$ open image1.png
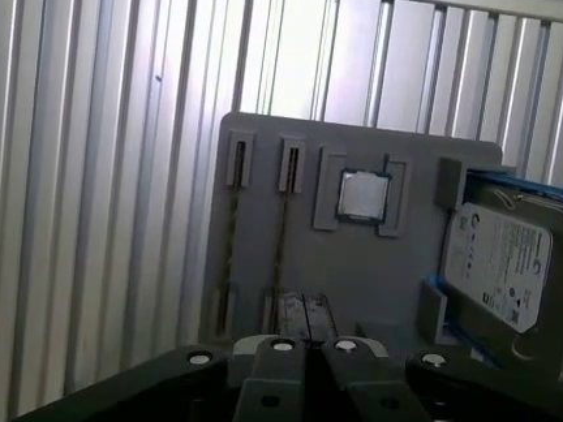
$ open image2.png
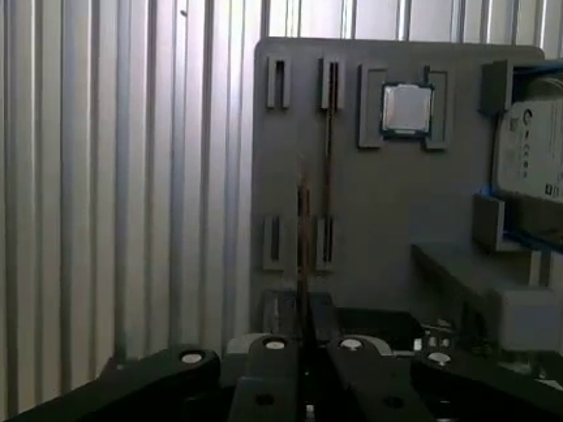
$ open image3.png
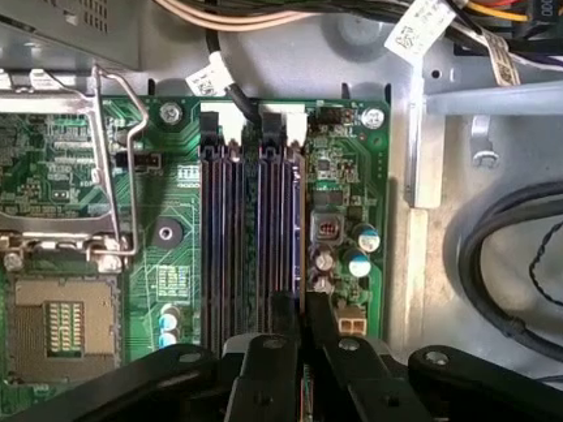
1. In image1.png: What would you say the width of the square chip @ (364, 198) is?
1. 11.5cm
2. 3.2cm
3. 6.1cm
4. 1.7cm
2
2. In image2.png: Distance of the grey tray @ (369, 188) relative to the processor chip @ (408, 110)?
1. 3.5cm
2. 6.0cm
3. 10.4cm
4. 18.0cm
2
